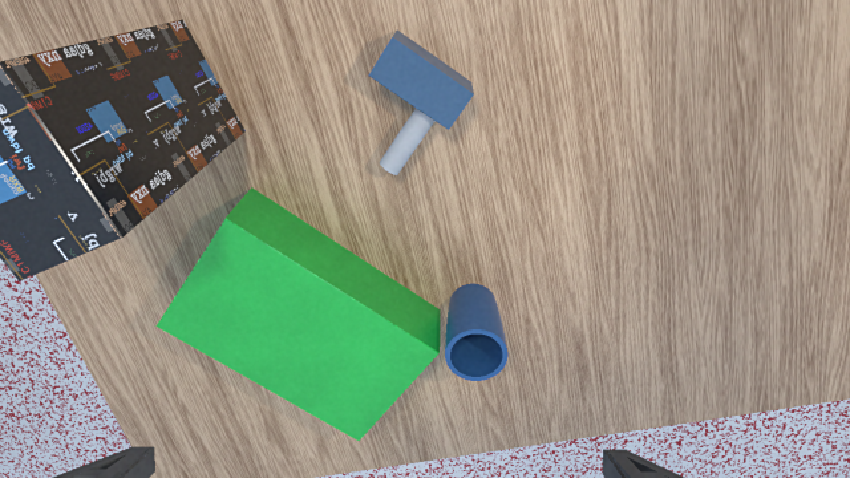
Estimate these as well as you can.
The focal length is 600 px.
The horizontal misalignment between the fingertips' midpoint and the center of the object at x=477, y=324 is 0.186 meters.
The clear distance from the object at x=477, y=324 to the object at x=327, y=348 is 0.005 meters.
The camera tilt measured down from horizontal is 65 degrees.
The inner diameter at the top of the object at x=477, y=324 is 0.042 meters.
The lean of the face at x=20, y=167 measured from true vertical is 90 degrees.
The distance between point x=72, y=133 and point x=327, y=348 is 0.259 meters.
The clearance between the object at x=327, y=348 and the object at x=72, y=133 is 0.043 meters.
